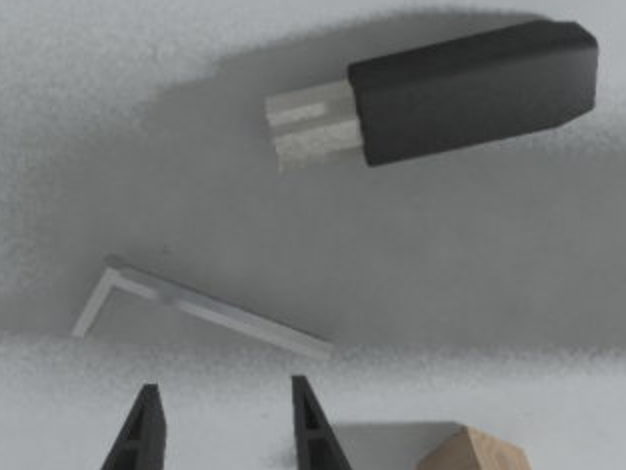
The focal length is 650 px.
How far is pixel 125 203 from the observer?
0.13m

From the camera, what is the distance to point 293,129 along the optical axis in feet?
0.36

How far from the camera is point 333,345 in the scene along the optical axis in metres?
0.15

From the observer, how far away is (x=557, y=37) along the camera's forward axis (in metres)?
0.10

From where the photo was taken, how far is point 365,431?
0.588 ft

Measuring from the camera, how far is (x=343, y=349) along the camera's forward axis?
159 mm

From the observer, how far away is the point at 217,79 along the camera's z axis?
113mm

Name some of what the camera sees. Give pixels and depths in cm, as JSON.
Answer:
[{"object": "plug", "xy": [441, 97], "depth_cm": 10.6}, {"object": "hex key", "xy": [189, 301], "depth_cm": 13.8}]

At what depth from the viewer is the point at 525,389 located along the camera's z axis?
174 millimetres
